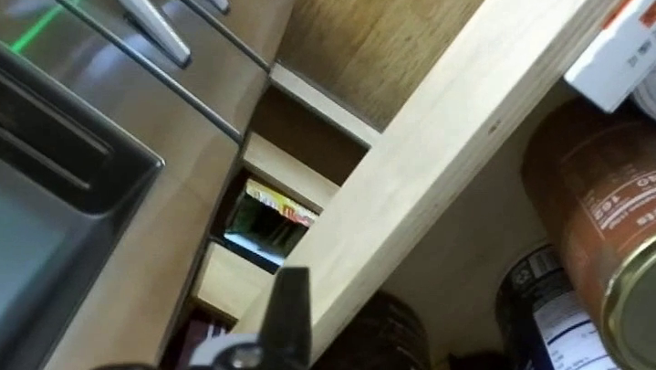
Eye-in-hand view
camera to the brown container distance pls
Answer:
approx. 23.0 cm
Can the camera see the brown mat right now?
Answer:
no
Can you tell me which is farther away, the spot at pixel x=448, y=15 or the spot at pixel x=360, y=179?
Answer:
the spot at pixel x=448, y=15
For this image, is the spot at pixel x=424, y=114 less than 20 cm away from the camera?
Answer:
no
